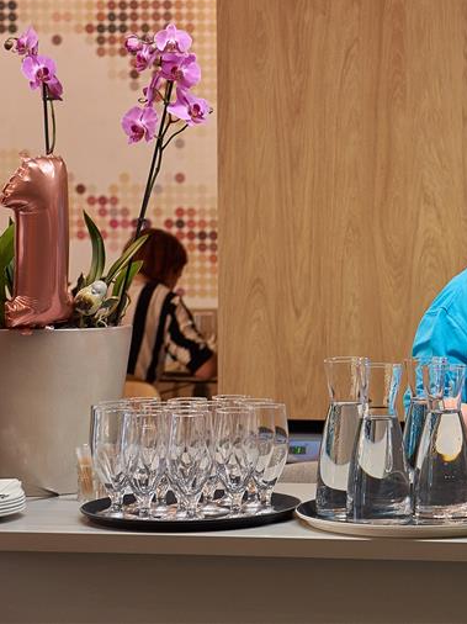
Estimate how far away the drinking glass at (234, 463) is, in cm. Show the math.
Edge pixels: (233, 400), (237, 513)
Real span ≈ 19.9 cm
Apparent span = √((237 − 233)² + (513 − 400)²) = 113 px
Focal length ≈ 3020 px
Distance = focal length × real span / apparent span = 3020 × 19.9 / 113 = 531.8 cm
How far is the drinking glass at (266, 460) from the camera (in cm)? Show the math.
Edge pixels: (270, 400), (266, 508)
Real span ≈ 19.1 cm
Apparent span = √((270 − 266)² + (508 − 400)²) = 108 px
Distance = focal length × real span / apparent span = 3020 × 19.1 / 108 = 534.1 cm
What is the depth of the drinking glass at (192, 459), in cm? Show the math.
Edge pixels: (190, 403), (190, 515)
Real span ≈ 19.5 cm
Apparent span = 515 − 403 = 112 px
Distance = focal length × real span / apparent span = 3020 × 19.5 / 112 = 525.8 cm
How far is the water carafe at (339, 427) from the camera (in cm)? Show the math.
Edge pixels: (347, 357), (335, 519)
Real span ≈ 28.3 cm
Apparent span = √((347 − 335)² + (519 − 357)²) = 162 px
Distance = focal length × real span / apparent span = 3020 × 28.3 / 162 = 527.6 cm
